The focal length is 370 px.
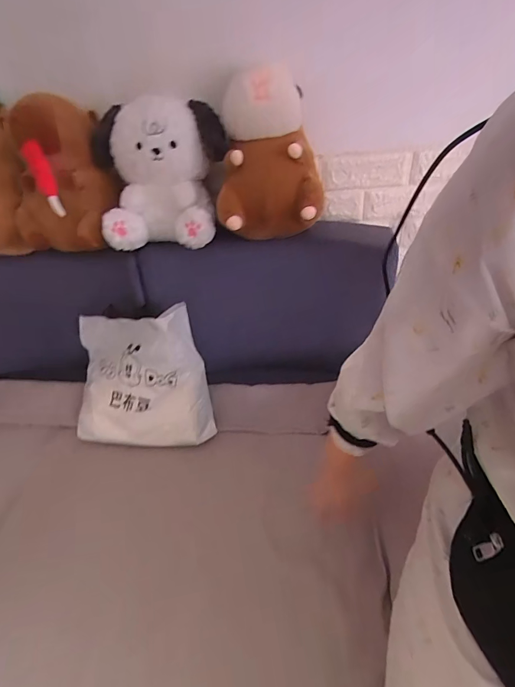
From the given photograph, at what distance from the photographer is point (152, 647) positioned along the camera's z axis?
22.37 inches

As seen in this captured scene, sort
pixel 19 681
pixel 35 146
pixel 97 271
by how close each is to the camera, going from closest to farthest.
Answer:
pixel 19 681 → pixel 35 146 → pixel 97 271

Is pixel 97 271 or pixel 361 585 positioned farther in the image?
pixel 97 271

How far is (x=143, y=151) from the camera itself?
676 millimetres

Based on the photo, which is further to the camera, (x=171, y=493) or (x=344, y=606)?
(x=171, y=493)

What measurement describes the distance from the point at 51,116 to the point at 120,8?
299 mm

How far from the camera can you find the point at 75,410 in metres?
0.915

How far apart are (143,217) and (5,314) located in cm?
47.9

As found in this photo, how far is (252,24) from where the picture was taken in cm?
62.8

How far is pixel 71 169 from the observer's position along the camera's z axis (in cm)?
70.6

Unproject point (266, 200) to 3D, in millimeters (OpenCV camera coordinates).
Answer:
(16, -267, 680)

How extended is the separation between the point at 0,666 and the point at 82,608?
0.373 feet

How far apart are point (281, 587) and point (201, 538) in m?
0.165

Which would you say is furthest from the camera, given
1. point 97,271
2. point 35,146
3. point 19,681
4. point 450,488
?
point 97,271

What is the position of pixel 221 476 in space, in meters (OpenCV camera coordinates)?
(-0.072, 0.268, 0.737)

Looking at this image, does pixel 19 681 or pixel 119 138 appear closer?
pixel 19 681

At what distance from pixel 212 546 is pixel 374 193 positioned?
31.61 inches

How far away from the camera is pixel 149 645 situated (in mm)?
571

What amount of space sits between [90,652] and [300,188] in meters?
0.836

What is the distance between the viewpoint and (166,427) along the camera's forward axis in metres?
0.789

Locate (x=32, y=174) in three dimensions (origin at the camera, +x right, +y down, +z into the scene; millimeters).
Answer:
(-427, -319, 692)

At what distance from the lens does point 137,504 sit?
0.691 m

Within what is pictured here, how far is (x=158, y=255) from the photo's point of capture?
2.584 feet
